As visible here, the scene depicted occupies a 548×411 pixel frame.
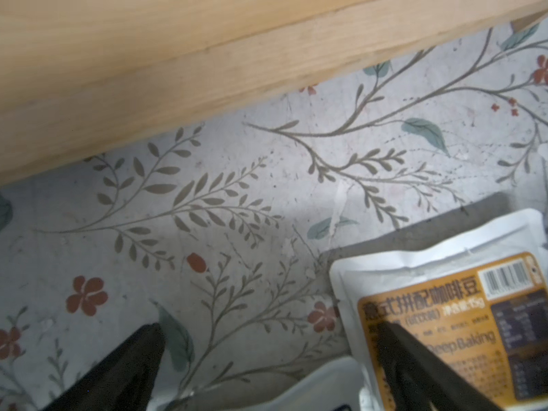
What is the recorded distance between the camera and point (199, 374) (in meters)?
0.100

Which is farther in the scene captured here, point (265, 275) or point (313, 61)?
point (265, 275)

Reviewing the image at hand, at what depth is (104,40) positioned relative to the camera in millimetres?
78

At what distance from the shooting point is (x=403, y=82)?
11.3cm

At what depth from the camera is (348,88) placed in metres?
0.110

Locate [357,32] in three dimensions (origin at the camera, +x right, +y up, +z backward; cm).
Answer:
(3.1, 5.9, -8.6)

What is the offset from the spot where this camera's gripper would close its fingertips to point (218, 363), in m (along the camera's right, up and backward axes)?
(-0.022, -0.015, -0.006)

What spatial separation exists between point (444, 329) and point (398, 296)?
2.4 cm

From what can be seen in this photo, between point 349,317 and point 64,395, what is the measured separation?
0.103 m

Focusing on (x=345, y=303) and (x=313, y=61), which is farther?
(x=345, y=303)

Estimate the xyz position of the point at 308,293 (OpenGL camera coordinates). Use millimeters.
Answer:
(16, -38, -106)

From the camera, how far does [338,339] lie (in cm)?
10.7

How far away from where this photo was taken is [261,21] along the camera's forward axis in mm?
84

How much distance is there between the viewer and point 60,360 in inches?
3.70

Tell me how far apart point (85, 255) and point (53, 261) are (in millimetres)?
13

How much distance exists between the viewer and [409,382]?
8.2 centimetres

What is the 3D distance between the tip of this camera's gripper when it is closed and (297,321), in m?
0.017

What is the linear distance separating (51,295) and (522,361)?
0.689ft

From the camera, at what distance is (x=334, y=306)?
107 mm

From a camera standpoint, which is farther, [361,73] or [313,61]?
[361,73]

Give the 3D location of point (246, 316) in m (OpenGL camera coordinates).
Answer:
(-0.012, -0.046, -0.103)

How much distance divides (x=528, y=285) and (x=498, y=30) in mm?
117

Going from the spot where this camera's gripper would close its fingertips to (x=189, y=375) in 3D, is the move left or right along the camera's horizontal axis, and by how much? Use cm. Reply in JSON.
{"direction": "left", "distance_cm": 3.4}

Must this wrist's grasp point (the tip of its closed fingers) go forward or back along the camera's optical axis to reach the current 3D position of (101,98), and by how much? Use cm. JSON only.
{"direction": "back", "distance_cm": 1.9}

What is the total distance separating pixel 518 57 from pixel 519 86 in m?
0.014
